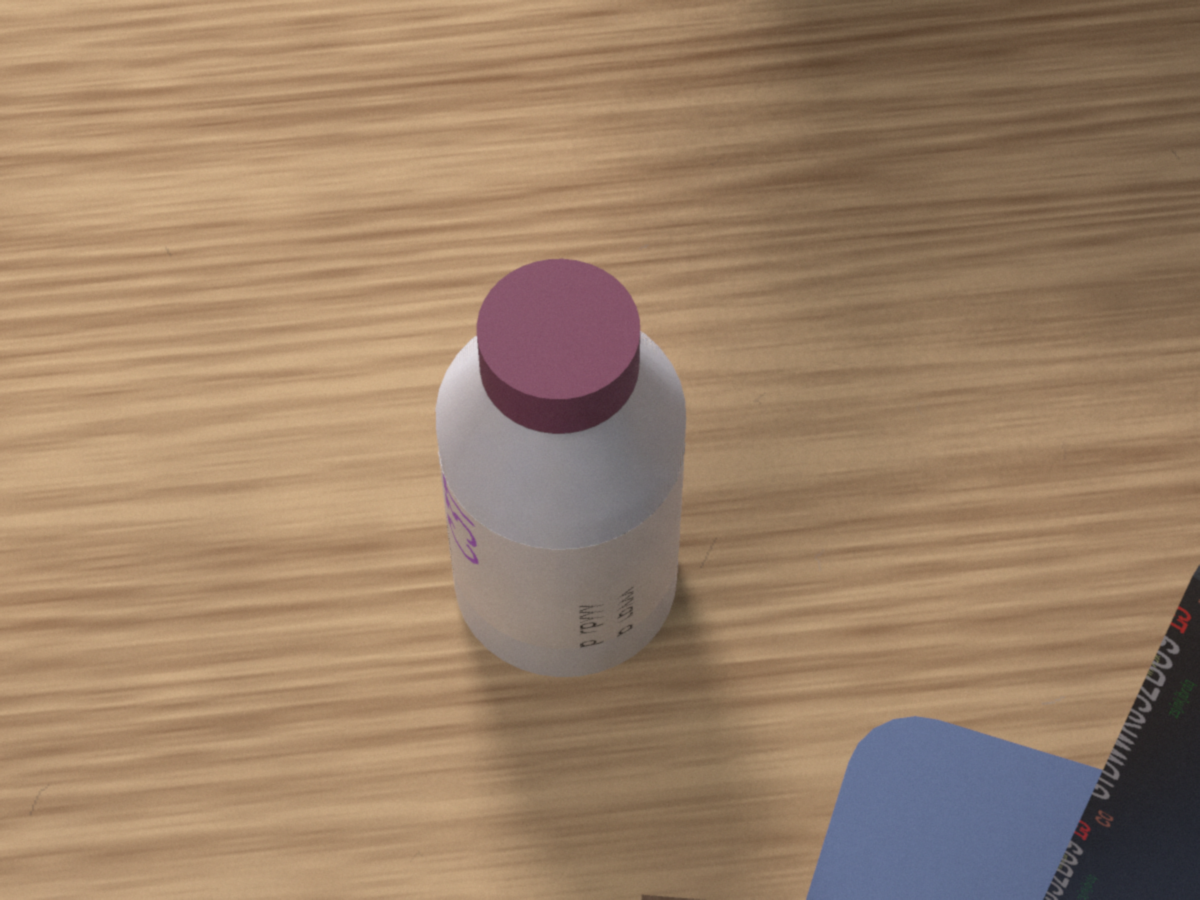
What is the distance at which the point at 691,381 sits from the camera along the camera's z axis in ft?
1.929

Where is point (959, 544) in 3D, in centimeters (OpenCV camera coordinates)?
(7.9, 2.1, 56.8)

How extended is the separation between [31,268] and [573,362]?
0.609 ft

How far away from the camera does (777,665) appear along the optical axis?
1.820 ft

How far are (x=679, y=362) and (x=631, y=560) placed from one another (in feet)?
0.291

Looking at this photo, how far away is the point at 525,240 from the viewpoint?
0.606 metres

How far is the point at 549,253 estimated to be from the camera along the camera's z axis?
60.5 cm

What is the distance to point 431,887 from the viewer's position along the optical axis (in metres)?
0.531

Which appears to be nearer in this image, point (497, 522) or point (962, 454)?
point (497, 522)

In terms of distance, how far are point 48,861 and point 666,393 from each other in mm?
163

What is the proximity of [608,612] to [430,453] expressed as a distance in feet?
0.236

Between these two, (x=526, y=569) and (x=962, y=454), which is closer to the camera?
(x=526, y=569)

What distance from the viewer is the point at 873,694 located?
0.551 m

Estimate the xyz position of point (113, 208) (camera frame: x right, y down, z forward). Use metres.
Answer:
(-0.114, -0.057, 0.611)

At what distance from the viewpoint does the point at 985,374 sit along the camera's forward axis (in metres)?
0.589

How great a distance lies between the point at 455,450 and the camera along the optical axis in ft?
1.620

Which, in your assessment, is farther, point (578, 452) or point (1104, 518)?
point (1104, 518)

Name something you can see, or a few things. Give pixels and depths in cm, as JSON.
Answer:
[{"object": "bottle", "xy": [562, 472], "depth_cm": 48.4}]
